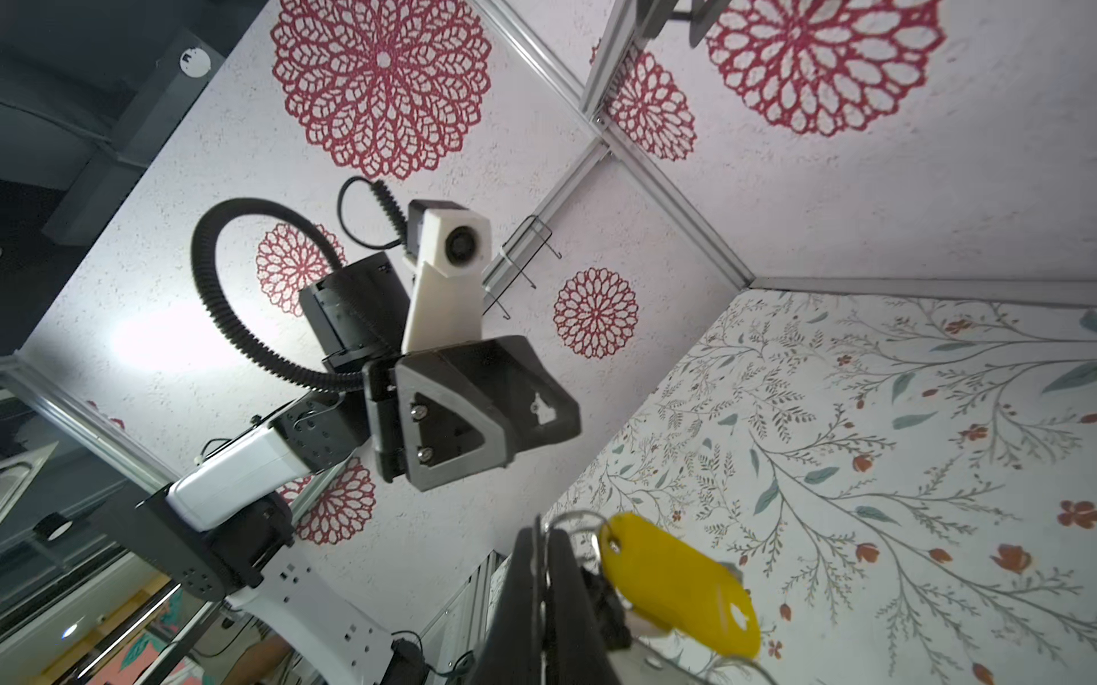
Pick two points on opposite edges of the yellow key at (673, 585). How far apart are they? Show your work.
True span ~ 4.5 cm
Opposite edges: (598, 541), (761, 637)
Span in the image = sqrt((761 - 598)**2 + (637 - 541)**2) = 189 px
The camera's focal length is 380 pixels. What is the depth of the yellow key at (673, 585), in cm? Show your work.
Distance from the camera = focal length * true span / span in the image = 380 * 4.5 / 189 = 9.0 cm
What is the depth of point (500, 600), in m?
0.071
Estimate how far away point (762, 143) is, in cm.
46.6
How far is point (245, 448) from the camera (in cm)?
31.3
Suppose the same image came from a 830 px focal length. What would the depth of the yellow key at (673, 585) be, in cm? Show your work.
Distance from the camera = focal length * true span / span in the image = 830 * 4.5 / 189 = 19.8 cm
